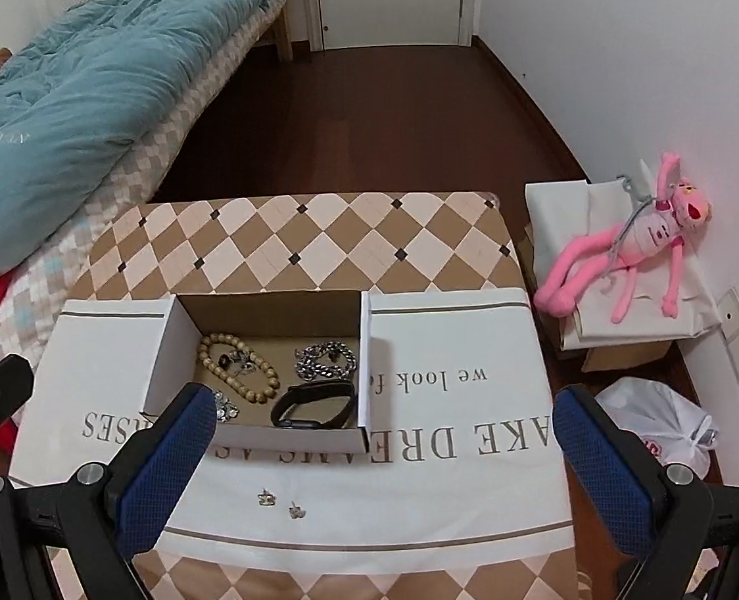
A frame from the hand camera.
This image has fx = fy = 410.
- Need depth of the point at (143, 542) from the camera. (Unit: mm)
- 64 millimeters
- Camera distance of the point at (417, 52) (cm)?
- 191.6 centimeters
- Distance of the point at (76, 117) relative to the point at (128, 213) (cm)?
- 18.8 centimeters
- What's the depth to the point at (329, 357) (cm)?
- 37.5 centimeters
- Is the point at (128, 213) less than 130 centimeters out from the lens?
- yes
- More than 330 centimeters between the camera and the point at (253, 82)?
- no
